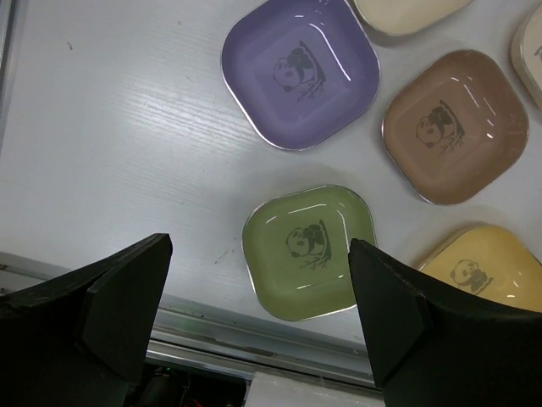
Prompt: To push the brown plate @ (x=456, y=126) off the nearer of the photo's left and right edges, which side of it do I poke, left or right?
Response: left

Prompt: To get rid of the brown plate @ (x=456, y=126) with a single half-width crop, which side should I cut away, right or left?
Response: right

